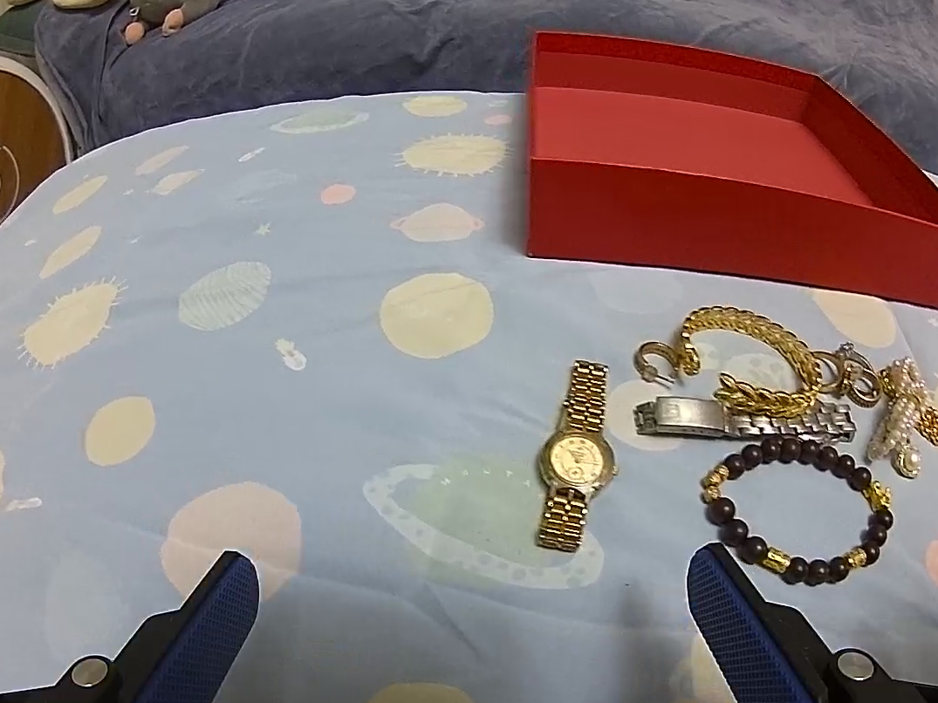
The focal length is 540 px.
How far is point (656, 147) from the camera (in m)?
0.306
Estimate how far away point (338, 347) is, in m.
0.202
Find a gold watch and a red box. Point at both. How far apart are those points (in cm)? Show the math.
Gold watch: pixel (578, 467), depth ≈ 16.0 cm
Red box: pixel (674, 156), depth ≈ 29.9 cm
Gap across the image ≈ 20.0 cm
Depth gap = 29.9 - 16.0 = 13.9 cm
Straight-line distance = √(gap across the image² + depth gap²) = √(20.0² + 13.9²) = 24.4 cm
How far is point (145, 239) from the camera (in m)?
0.264
